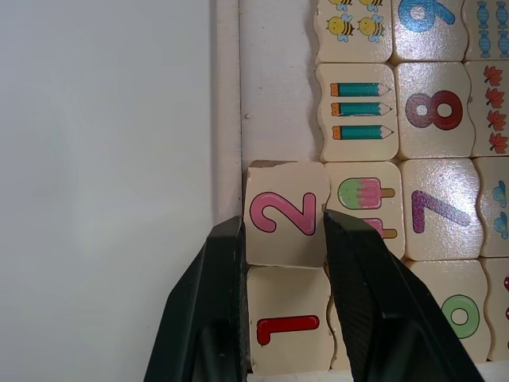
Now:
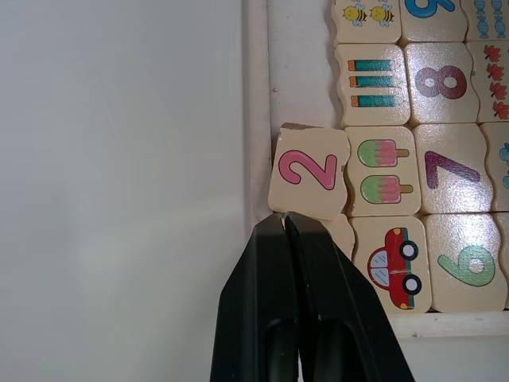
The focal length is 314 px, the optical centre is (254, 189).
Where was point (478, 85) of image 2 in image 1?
[475, 113]
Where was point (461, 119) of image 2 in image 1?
[454, 154]
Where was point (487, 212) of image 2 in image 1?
[475, 258]
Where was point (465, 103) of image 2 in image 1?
[459, 134]
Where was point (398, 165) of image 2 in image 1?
[382, 206]
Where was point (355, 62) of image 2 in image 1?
[338, 86]
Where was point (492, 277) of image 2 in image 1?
[476, 328]
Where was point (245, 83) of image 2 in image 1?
[213, 109]
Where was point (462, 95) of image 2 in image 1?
[456, 126]
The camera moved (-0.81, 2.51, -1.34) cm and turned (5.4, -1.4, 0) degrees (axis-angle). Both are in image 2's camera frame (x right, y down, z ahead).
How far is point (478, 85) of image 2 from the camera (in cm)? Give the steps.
Match in image 1: (475, 113)
Lens distortion: small
Corrected for the turn = (475, 113) rotated by (-5.4, 1.4, 0) degrees = (482, 143)
Parallax in y = 143 - 85 = 58 px
Pixels from centre = 143 - 189 = -46 px
Depth = (focal length * move down - pixels from centre * move ahead) / parallax = (314 * 2.51 - (-46) * (-1.34)) / 58 = (788.14 - 61.64) / 58 = 726.5 / 58 = 12.5 cm
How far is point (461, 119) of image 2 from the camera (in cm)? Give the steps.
Match in image 1: (454, 154)
Lens distortion: small
Corrected for the turn = (454, 154) rotated by (-5.4, 1.4, 0) degrees = (464, 183)
Parallax in y = 183 - 119 = 64 px
Pixels from centre = 183 - 189 = -6 px
Depth = (focal length * move down - pixels from centre * move ahead) / parallax = (314 * 2.51 - (-6) * (-1.34)) / 64 = (788.14 - 8.04) / 64 = 780.1 / 64 = 12.2 cm
